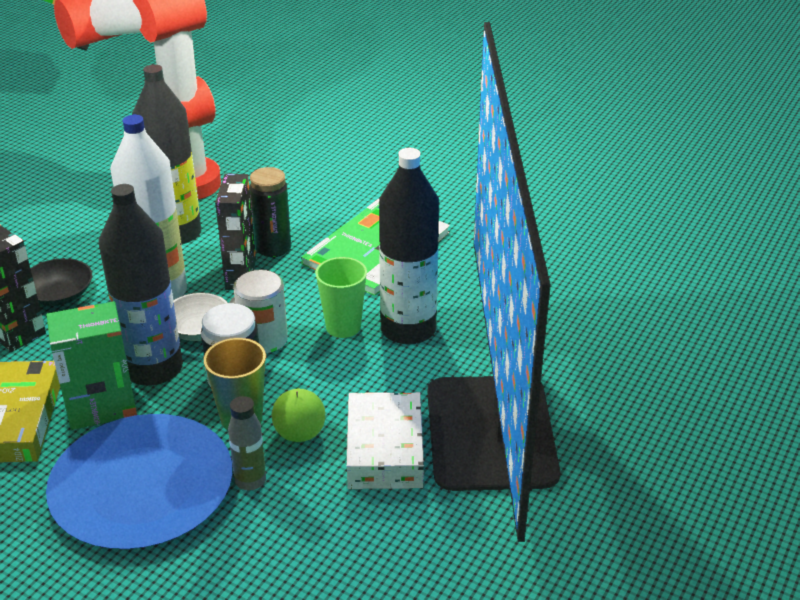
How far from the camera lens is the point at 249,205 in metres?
1.84

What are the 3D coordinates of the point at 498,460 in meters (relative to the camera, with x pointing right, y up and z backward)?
(0.133, -0.217, -1.540)

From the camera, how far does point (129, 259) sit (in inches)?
60.46

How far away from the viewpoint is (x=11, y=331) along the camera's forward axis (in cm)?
171.5

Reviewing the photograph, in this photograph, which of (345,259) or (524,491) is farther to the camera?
(345,259)

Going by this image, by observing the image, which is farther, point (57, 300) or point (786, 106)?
point (786, 106)

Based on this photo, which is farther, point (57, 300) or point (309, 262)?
point (309, 262)

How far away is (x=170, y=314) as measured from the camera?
64.20 inches

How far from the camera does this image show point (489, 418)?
1.60 m

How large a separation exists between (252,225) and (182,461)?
0.48 m

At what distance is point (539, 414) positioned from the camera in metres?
1.61

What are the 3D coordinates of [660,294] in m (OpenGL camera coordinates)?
(0.423, 0.009, -1.850)

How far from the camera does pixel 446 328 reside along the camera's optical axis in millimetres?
1780

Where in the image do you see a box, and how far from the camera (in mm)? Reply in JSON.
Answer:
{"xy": [235, 228], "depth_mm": 1783}

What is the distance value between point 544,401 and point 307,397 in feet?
1.12

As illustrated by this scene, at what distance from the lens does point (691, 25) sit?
2676 mm

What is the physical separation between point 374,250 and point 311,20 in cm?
98.4

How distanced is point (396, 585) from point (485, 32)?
2.390ft
